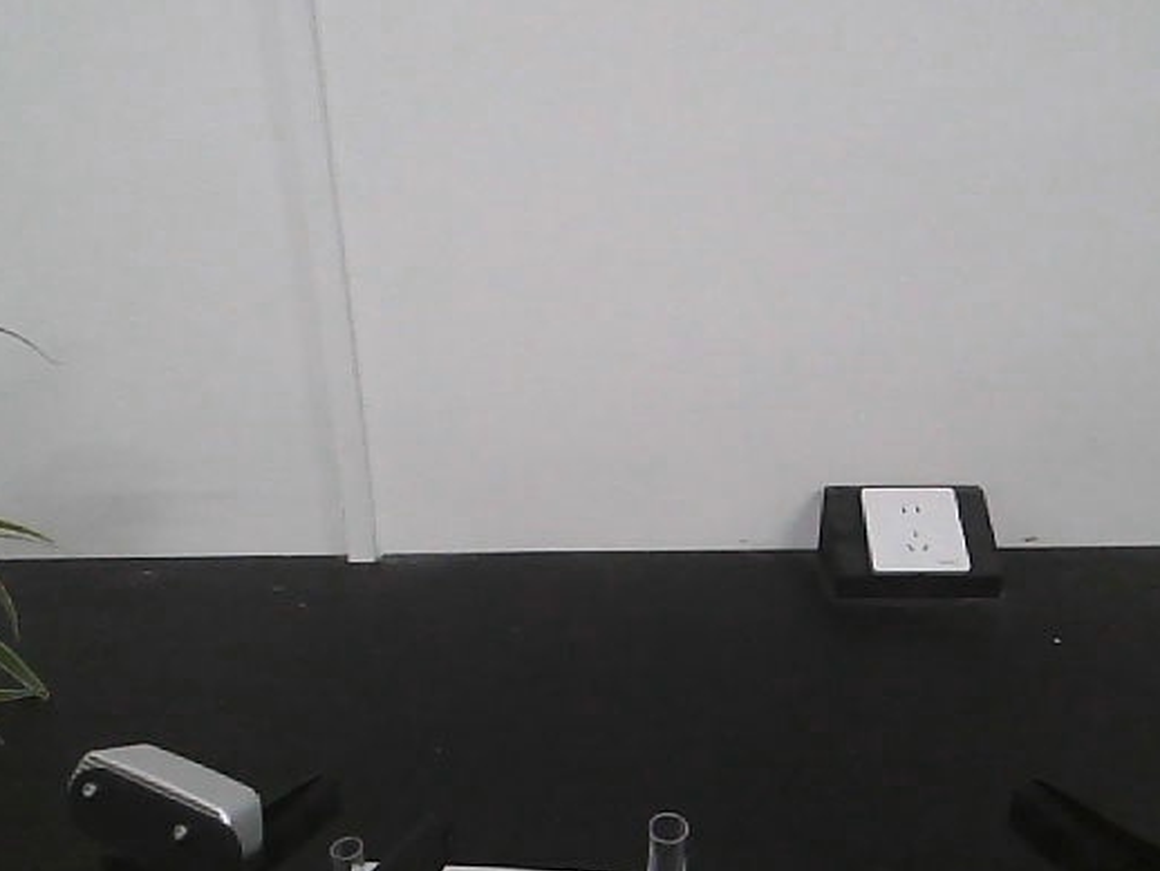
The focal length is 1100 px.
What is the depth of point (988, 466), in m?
1.025
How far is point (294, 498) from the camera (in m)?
1.027
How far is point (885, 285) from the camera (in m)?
0.949
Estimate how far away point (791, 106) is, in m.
0.889
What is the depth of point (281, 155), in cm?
90.3
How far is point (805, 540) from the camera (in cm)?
105.3
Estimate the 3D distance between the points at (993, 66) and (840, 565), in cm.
43.1
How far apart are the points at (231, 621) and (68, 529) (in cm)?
21.4
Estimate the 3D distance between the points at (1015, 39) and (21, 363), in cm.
88.2
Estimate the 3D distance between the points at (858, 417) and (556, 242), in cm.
31.3
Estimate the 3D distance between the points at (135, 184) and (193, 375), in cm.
16.8
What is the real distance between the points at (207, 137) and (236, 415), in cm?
24.2
